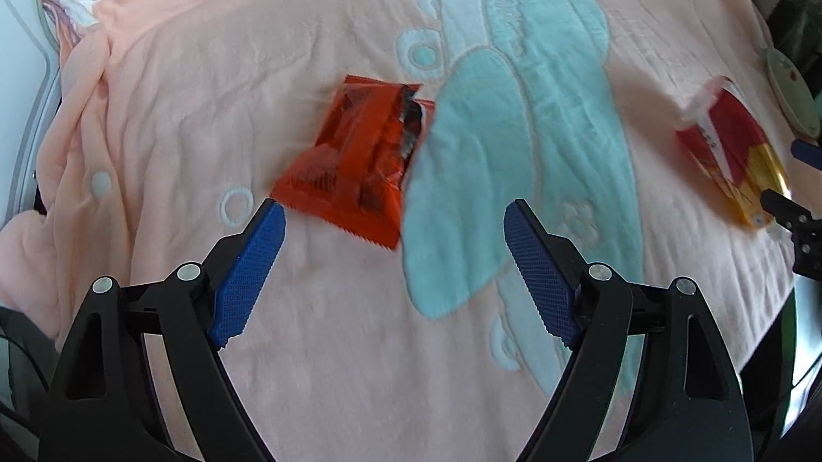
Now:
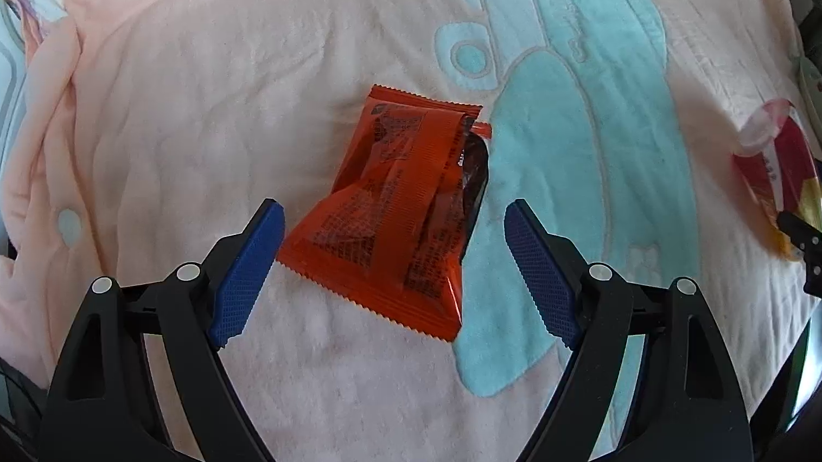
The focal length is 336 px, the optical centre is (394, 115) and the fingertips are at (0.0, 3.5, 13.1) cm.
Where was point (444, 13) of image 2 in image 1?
[405, 22]
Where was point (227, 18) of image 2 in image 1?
[236, 27]
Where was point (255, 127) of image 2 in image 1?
[257, 107]
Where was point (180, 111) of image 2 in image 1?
[199, 97]
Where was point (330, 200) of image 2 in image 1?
[310, 152]
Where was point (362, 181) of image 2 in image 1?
[334, 140]
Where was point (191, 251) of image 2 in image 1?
[204, 200]
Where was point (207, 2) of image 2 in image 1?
[219, 15]
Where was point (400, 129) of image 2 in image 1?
[359, 100]
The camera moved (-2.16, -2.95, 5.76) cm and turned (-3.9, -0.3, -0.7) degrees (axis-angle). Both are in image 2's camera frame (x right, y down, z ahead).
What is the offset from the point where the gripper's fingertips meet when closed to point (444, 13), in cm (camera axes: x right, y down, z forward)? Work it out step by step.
Match in image 1: (405, 22)
Lens distortion: small
Corrected for the turn = (405, 22) rotated by (3.9, 0.3, 0.7) degrees = (408, -3)
Parallax in x = 408 - 444 = -36 px
Pixels from centre = 408 - 394 = 14 px
Depth = (focal length * move right - pixels from centre * move ahead) / parallax = (336 * (-2.16) - 14 * 5.76) / (-36) = (-725.76 - 80.64) / (-36) = -806.4 / (-36) = 22.4 cm
Right of the camera: about 3.5 cm
Down from the camera: about -7.1 cm
Offset = (right, down, depth) - fingertips = (3.5, -7.1, 22.4) - (0.0, 3.5, 13.1) = (3.5, -10.6, 9.3) cm
Would the fingertips close on that exact spot? no
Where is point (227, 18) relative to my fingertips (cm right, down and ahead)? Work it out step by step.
Match in image 1: (236, 27)
Lens distortion: too large to triangulate
Estimated depth: about 21.3 cm
Right of the camera: about -12.1 cm
Down from the camera: about -7.0 cm
Offset = (right, down, depth) - fingertips = (-12.1, -7.0, 21.3) - (0.0, 3.5, 13.1) = (-12.1, -10.5, 8.2) cm
Would the fingertips close on that exact spot? no
